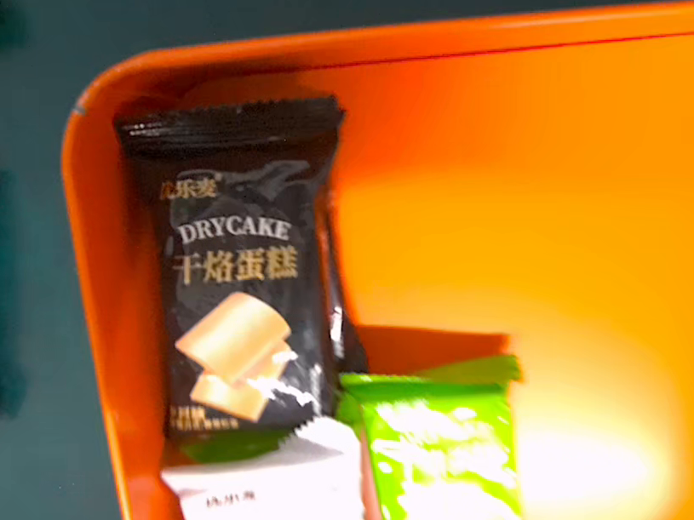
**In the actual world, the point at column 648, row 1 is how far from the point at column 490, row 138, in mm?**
Roughly 54 mm

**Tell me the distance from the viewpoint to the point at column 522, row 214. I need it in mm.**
Roughly 169 mm

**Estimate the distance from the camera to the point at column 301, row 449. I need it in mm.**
Roughly 152 mm

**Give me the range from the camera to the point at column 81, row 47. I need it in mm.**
Roughly 170 mm

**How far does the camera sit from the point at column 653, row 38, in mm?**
Roughly 160 mm

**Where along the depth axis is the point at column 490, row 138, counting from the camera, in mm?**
Roughly 166 mm

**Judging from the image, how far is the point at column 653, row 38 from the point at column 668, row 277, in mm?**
Roughly 64 mm

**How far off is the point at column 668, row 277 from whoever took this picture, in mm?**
Roughly 170 mm

